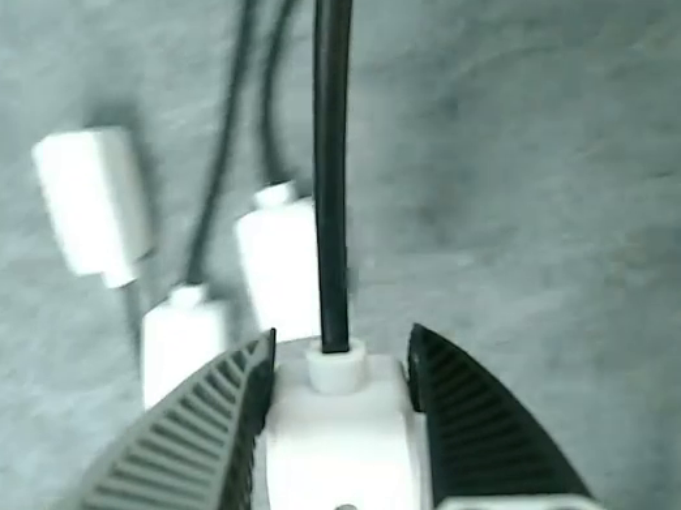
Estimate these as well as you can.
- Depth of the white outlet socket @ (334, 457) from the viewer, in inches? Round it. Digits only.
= 4
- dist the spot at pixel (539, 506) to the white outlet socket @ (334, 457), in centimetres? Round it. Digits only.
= 4
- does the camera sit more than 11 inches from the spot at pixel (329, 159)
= No
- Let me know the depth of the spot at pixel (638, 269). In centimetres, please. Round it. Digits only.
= 22
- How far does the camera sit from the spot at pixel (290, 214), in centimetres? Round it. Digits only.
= 21
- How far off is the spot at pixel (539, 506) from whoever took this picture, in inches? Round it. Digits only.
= 3
